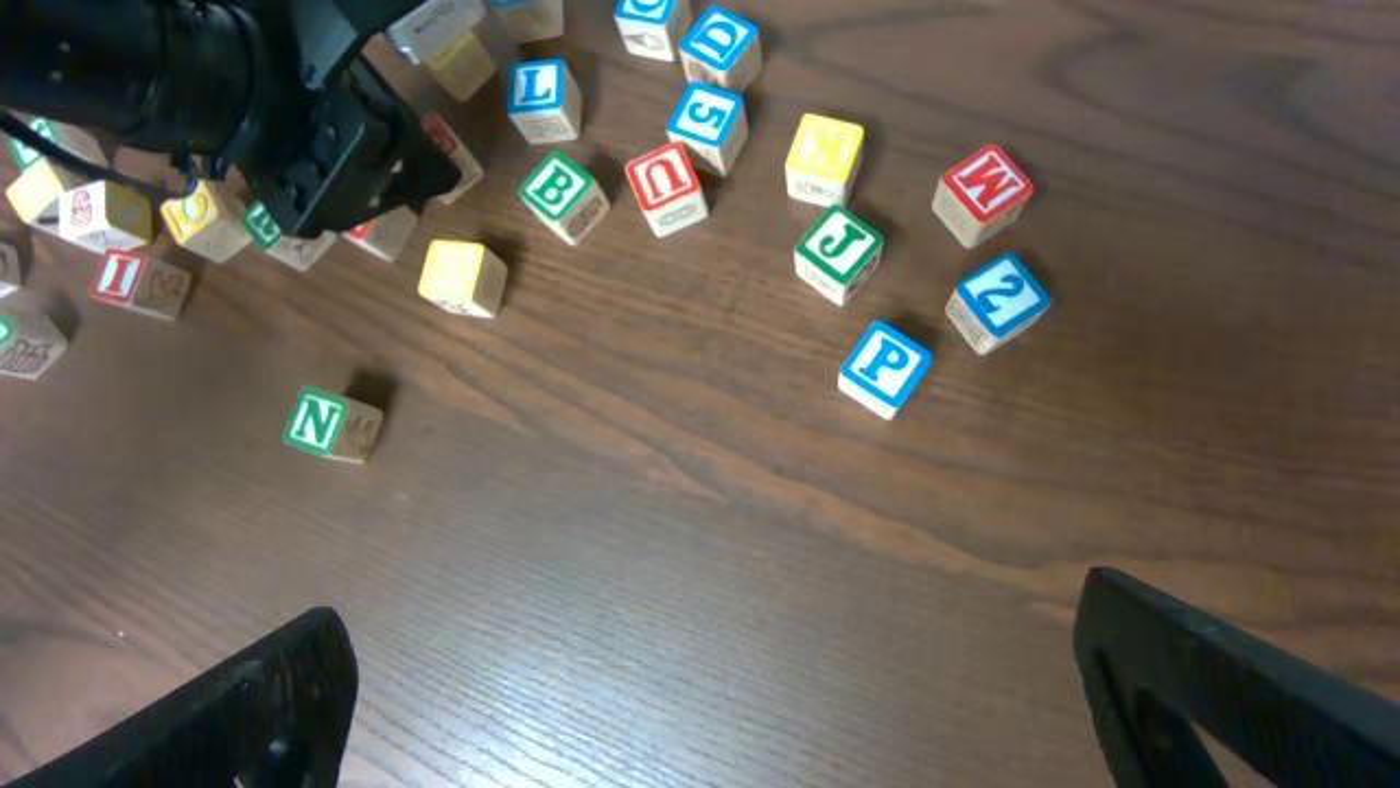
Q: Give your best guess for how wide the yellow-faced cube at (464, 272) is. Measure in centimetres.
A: 4.0
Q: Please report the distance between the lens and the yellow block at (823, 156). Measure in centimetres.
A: 33.4
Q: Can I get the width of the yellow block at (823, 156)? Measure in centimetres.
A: 3.1
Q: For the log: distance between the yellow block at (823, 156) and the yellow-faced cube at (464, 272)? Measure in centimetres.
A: 18.3
